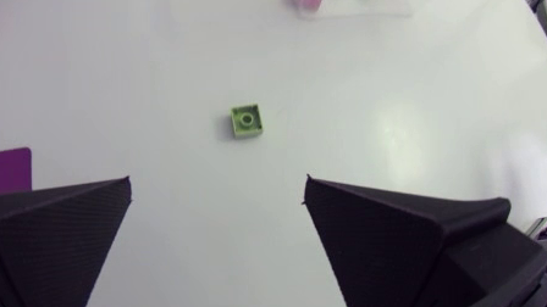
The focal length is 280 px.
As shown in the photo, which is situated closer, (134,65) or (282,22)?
(134,65)

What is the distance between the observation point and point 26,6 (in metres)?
0.305

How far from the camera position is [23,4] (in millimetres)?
305

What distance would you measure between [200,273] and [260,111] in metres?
0.200

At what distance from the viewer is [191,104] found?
0.316 meters

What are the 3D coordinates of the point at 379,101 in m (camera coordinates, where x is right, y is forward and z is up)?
(0.146, 0.354, 0.065)

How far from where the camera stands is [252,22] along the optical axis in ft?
1.152

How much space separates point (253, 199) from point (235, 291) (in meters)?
0.109

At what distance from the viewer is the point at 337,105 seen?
34.3 cm

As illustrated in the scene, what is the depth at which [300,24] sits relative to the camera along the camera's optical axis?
36.1cm

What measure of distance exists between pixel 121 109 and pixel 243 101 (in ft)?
0.504

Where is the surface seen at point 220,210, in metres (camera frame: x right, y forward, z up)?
(-0.057, 0.298, -0.064)

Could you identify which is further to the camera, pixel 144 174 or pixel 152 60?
pixel 152 60

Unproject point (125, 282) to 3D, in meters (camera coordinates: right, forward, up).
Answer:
(-0.160, 0.264, -0.157)

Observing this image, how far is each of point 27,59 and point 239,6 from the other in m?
0.356

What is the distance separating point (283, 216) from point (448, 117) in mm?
295

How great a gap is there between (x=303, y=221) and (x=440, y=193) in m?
0.207

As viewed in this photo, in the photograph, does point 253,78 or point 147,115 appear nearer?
point 147,115

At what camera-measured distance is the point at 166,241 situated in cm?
28.2

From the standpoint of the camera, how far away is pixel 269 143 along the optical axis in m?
0.321

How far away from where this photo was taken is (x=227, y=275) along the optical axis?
0.285 metres
